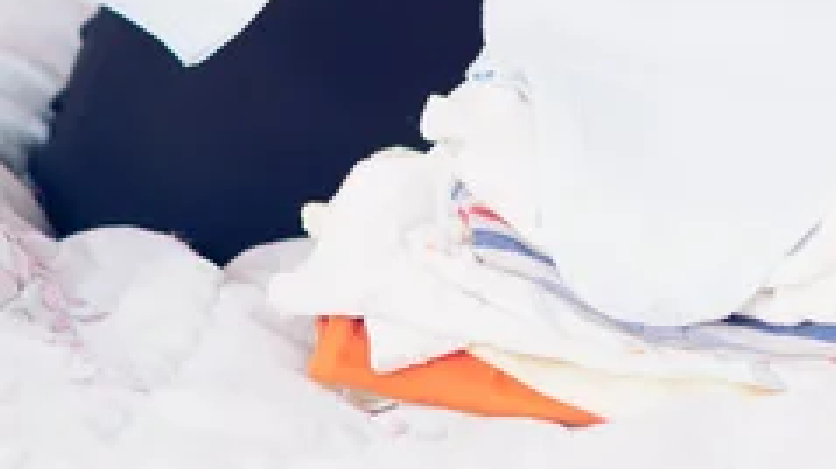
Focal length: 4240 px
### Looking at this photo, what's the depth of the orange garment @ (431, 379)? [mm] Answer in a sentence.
The range from the camera to the orange garment @ (431, 379) is 1499 mm.

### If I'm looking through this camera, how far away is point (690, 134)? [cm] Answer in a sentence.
The estimated depth of point (690, 134) from the camera is 154.0 cm.

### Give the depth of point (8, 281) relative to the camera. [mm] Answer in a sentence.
From where the picture was taken, point (8, 281) is about 1530 mm away.

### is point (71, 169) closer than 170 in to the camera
Yes.

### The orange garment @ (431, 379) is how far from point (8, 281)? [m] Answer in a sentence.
The estimated distance from the orange garment @ (431, 379) to point (8, 281) is 0.161 m.

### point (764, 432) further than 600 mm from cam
Yes.

